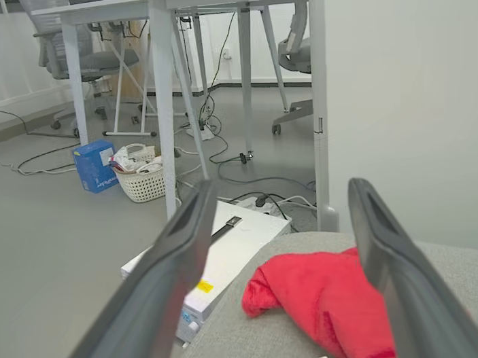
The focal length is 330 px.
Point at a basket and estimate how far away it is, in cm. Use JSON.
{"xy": [141, 184], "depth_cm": 132.0}
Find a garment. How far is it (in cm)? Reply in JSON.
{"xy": [311, 282], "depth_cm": 34.0}
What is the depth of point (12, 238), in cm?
122.4
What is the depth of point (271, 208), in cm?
114.5
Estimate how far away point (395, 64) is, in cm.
56.6
